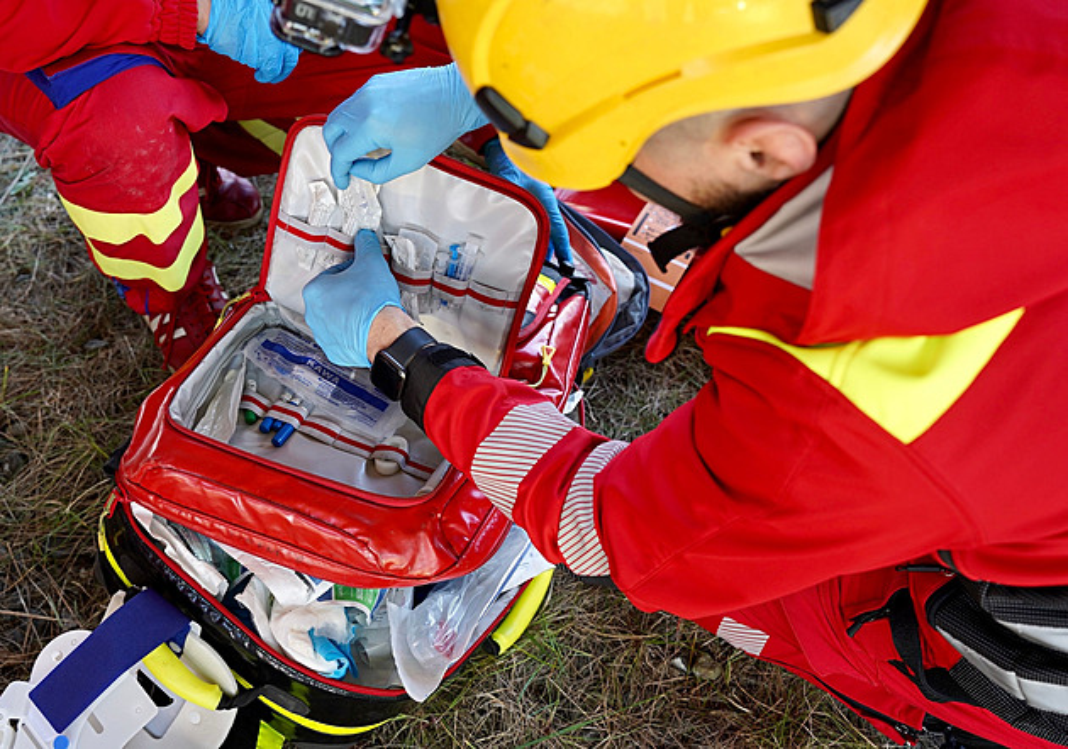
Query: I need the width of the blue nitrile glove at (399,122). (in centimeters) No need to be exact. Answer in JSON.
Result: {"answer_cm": 10}
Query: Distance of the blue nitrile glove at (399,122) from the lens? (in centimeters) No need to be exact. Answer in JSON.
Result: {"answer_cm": 142}
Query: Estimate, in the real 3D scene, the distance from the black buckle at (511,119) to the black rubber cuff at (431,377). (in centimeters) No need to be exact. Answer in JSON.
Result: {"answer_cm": 31}
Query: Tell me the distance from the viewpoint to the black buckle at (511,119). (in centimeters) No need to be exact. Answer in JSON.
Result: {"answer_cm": 109}
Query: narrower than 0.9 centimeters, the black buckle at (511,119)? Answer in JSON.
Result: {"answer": false}
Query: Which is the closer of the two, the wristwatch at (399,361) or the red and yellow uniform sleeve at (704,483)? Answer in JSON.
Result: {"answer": "red and yellow uniform sleeve"}
